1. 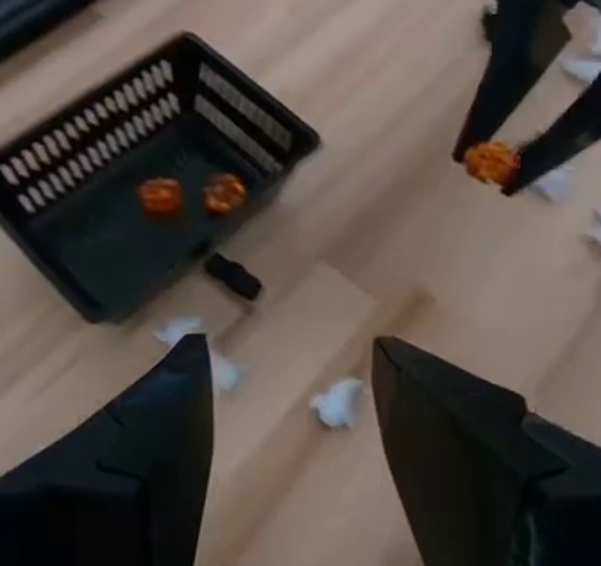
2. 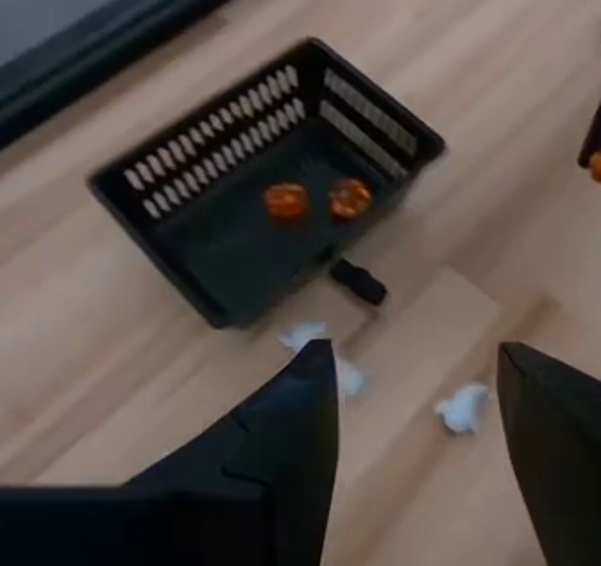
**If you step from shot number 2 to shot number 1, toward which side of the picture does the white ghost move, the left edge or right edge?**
left edge

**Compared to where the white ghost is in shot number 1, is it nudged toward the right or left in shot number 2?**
right

